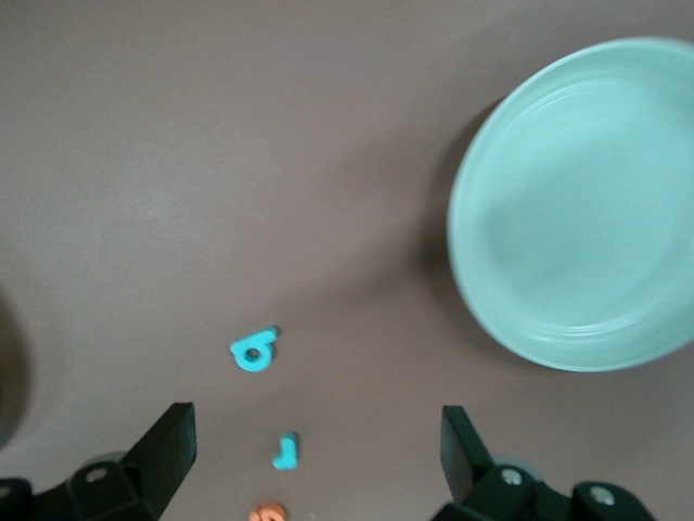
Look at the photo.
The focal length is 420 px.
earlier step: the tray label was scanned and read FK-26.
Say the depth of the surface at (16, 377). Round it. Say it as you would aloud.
Twenty-nine centimetres
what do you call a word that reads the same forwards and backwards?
a palindrome
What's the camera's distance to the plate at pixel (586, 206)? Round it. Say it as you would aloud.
Twenty-seven centimetres
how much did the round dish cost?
can't tell from the photo
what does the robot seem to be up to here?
it looks like it's picking up small letter-shaped pieces, maybe to put them in the dish.
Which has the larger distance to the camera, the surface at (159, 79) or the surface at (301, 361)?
The surface at (301, 361)
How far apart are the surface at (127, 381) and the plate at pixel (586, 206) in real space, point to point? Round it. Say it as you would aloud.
Thirty-three centimetres
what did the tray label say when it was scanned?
FK-26
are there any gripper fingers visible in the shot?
yes, dark ones at the bottom
